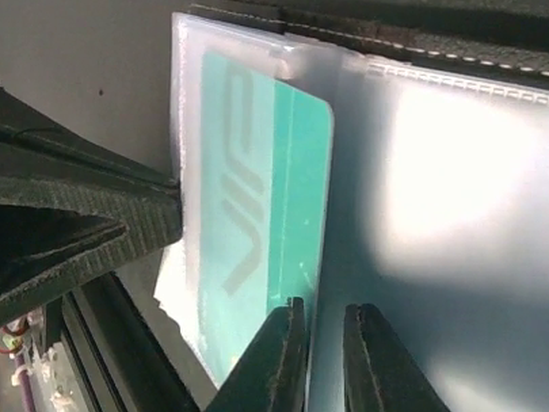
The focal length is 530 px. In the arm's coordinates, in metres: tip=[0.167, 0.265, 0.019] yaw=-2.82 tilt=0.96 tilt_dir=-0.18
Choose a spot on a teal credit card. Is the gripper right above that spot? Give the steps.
Teal credit card: pixel (265, 129)
Spot straight below the gripper: (374, 317)
Gap right in the image ≈ -0.022 m
Gap up in the image ≈ 0.037 m
Image right, in the arm's axes = (cos(yaw), sin(yaw)) = (cos(-2.82), sin(-2.82)) = (-0.949, -0.316)
Image up, in the arm's axes = (-sin(yaw), cos(yaw)) = (0.316, -0.949)
Move = gap right * image right + gap up * image up = -0.022 * (-0.949, -0.316) + 0.037 * (0.316, -0.949) = (0.033, -0.028) m
Target = tip + move = (0.167, 0.265) + (0.033, -0.028) = (0.200, 0.237) m
Distance to move = sqrt(0.033^2 + (-0.028)^2) = 0.043 m
Lined up (within 0.02 m)? 0.043 >= 0.02, so no
